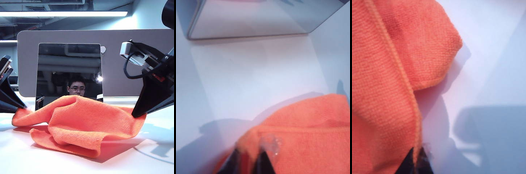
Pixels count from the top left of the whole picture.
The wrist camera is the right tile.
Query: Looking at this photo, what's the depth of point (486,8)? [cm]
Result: ~15.7 cm
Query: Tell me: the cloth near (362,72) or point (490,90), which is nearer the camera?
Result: the cloth near (362,72)
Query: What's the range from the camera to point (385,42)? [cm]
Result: ~10.6 cm
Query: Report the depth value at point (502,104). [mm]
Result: ~134 mm
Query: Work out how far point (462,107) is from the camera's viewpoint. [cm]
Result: ~14.0 cm
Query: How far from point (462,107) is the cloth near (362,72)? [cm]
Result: ~8.1 cm
